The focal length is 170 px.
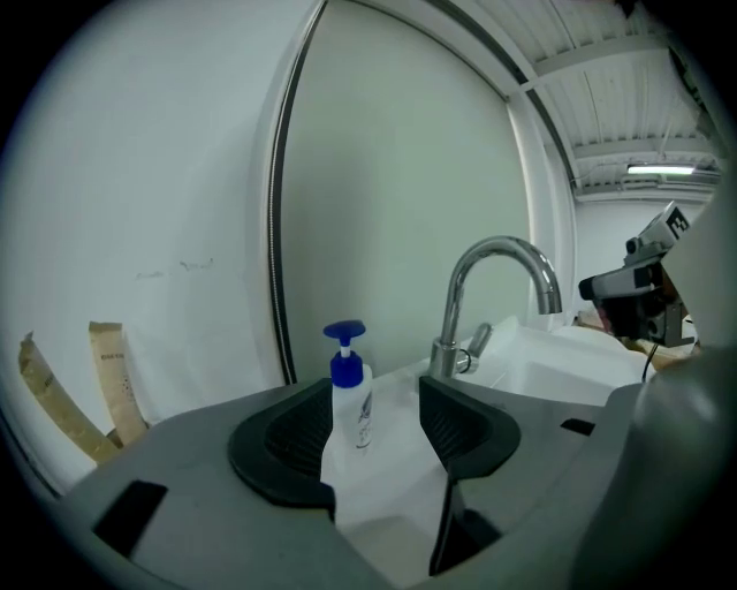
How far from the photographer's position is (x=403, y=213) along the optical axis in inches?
17.13

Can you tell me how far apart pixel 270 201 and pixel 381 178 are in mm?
272

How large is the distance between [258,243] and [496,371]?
554 millimetres

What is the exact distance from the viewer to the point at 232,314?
0.163 metres

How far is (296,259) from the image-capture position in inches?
13.07

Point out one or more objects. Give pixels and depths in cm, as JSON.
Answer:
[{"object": "bottle", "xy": [348, 396], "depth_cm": 14.1}]

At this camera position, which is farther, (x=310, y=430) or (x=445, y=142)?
(x=445, y=142)

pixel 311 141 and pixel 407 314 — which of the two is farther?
pixel 407 314

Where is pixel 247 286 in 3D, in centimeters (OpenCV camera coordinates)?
(-13.9, -0.8, 16.9)

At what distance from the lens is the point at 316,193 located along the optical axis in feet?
1.089

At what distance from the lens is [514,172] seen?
77.6 cm

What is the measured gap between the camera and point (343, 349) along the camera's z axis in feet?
0.493

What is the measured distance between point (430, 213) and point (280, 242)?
410 mm

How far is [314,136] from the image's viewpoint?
12.11 inches

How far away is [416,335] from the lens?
500 millimetres

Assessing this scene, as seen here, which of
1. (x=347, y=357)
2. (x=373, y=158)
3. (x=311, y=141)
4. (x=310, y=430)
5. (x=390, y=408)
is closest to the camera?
(x=310, y=430)

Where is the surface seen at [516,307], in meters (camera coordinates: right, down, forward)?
(0.839, 0.080, 0.849)

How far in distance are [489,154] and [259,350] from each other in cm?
113.4
